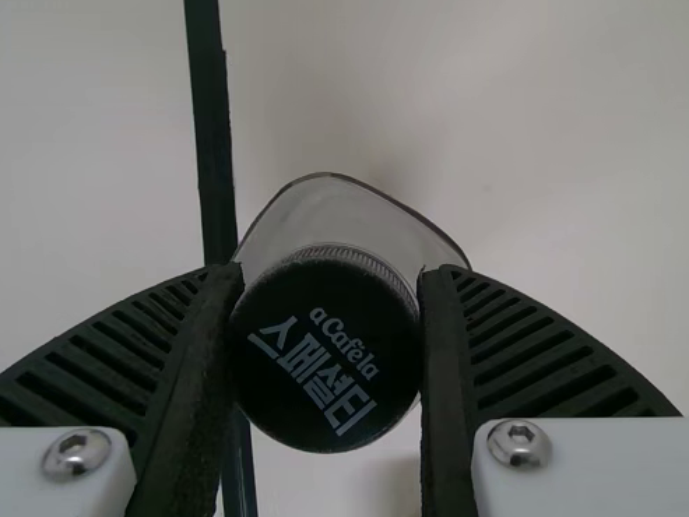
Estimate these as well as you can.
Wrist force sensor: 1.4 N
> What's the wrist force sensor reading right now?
The wrist force sensor reads 1.4 N.
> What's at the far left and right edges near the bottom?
Ribbed black gripper fingers on white mounts
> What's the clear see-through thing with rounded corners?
It's a transparent container, likely a glass or plastic bottle or jar, seen from above.
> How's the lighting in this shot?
Dim, soft and a bit grey
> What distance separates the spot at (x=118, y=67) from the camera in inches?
Roughly 11.5 inches
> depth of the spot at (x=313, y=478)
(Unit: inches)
Roughly 11.8 inches
